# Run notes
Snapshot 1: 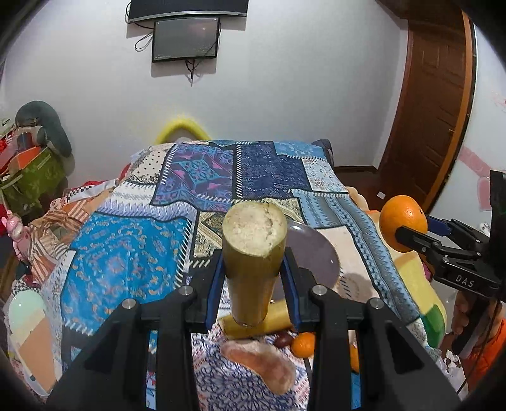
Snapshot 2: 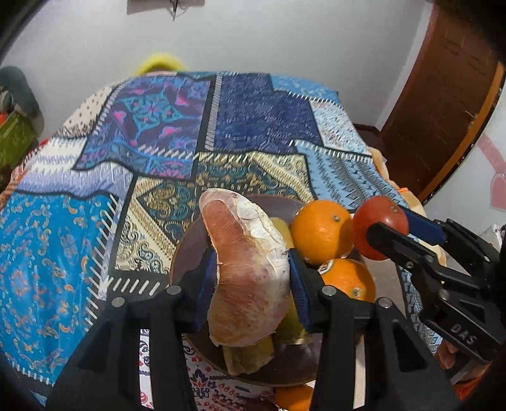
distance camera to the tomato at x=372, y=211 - 4.7 in
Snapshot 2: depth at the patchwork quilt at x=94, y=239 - 5.5 in
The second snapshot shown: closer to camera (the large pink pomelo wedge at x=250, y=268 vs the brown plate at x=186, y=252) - The large pink pomelo wedge
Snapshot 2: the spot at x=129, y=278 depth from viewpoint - 5.5 in
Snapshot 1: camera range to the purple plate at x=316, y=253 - 13.5 in
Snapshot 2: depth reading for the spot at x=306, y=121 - 13.3 in
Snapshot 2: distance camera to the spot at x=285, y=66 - 40.0 in
